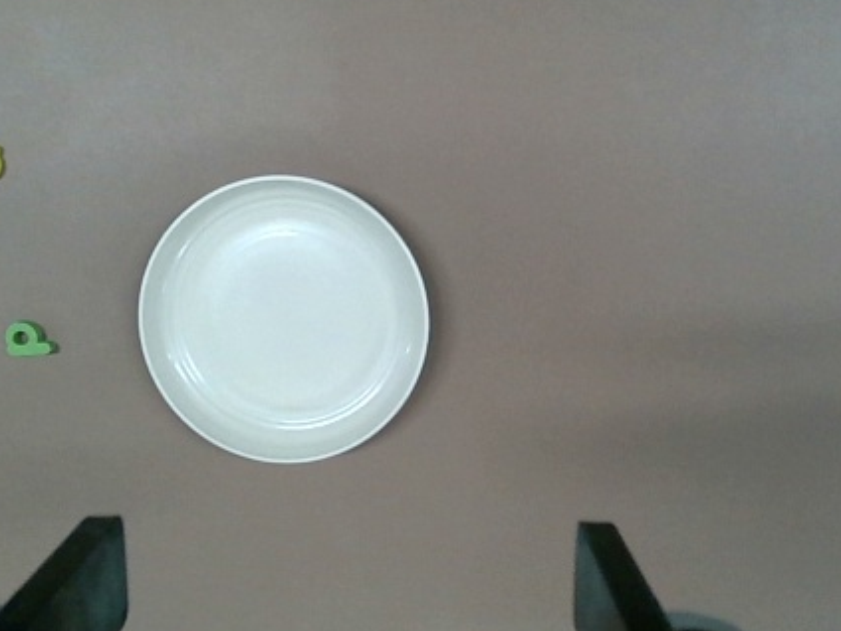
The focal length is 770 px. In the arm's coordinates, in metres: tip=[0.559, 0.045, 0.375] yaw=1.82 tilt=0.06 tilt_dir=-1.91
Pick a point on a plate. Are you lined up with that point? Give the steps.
Plate: at (280, 300)
Where the gripper would land: (414, 304)
Gap right in the picture ≈ -0.094 m
Gap up in the picture ≈ 0.001 m
Picture right, in the arm's axes = (cos(yaw), sin(yaw)) = (cos(1.82), sin(1.82)) = (-0.247, 0.969)
Picture up, in the arm's axes = (-sin(yaw), cos(yaw)) = (-0.969, -0.247)
Move = gap right * picture right + gap up * picture up = -0.094 * (-0.247, 0.969) + 0.001 * (-0.969, -0.247) = (0.022, -0.091) m
Goal = tip + move = (0.559, 0.045) + (0.022, -0.091) = (0.581, -0.046) m
Distance to move = sqrt(0.022^2 + (-0.091)^2) = 0.094 m
Lined up (within 0.02 m)? 0.094 >= 0.02, so no
